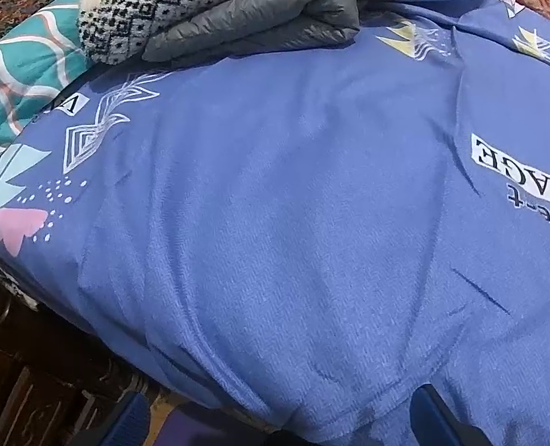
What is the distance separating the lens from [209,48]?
378mm

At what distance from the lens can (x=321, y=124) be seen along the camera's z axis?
0.277m

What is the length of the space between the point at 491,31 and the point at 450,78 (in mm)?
224

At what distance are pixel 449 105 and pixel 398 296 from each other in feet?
0.659

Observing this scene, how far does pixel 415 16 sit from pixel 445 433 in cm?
55.2

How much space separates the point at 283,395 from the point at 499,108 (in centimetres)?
31.8

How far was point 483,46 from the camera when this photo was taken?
38.5cm

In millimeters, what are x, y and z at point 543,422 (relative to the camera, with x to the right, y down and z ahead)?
(143, 95, 123)

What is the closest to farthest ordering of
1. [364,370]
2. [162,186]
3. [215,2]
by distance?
[364,370] → [162,186] → [215,2]

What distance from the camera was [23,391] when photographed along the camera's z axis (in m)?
0.369

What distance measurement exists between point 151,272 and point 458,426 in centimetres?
18.6

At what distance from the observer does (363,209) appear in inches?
8.37

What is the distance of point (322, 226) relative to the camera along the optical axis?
20.9 cm

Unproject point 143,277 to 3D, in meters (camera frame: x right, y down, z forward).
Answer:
(-0.082, 0.032, 0.210)

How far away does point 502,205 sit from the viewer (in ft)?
0.677

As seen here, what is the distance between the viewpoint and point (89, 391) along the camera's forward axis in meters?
0.511

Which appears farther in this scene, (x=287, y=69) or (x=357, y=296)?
(x=287, y=69)

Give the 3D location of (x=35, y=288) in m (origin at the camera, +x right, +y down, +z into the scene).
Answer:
(-0.237, 0.052, 0.288)

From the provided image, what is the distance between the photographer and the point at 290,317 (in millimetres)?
178

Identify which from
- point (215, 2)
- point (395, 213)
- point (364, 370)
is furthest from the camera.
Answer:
point (215, 2)

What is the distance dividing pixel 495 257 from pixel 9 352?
534 mm

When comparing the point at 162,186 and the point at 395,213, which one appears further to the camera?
the point at 162,186

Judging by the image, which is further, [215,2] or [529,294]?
[215,2]
